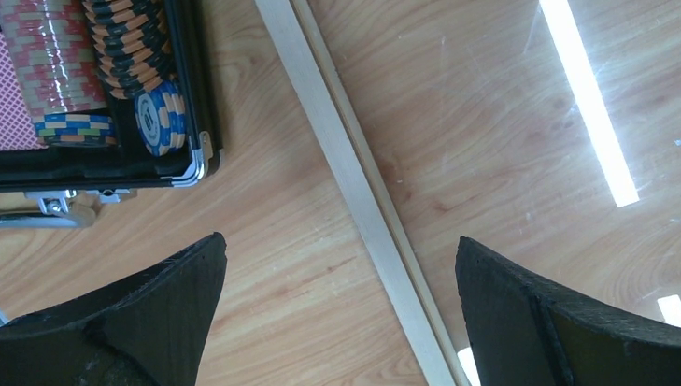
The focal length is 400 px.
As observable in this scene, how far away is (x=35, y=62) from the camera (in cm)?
19.5

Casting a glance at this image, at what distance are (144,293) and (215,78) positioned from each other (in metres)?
0.17

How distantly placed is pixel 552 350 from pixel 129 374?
0.284 feet

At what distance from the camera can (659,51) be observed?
182 mm

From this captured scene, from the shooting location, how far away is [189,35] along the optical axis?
19.7 centimetres

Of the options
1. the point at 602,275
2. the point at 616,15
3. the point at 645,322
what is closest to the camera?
the point at 645,322

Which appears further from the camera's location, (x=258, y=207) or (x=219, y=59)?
(x=258, y=207)

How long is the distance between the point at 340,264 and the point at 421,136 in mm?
91

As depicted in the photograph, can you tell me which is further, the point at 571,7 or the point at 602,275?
the point at 602,275

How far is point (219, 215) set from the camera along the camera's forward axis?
9.99 inches

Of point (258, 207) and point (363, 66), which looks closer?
point (363, 66)

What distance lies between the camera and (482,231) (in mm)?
223

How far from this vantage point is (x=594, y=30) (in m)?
0.18

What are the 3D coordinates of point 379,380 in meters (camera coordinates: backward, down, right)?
(-0.266, 0.125, 0.026)

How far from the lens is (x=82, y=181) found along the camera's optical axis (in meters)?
0.22

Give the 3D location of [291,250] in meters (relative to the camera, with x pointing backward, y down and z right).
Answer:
(-0.251, 0.036, -0.030)

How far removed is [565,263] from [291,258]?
15.7cm

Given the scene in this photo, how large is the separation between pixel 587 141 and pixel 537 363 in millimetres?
152

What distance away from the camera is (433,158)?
0.712ft

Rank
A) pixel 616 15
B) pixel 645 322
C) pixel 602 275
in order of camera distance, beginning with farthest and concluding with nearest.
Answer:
pixel 602 275 > pixel 616 15 > pixel 645 322

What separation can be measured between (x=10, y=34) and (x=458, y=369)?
0.985ft

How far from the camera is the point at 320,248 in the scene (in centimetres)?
24.6

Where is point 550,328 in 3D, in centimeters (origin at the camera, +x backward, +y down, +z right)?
(-8.3, 2.8, 4.3)
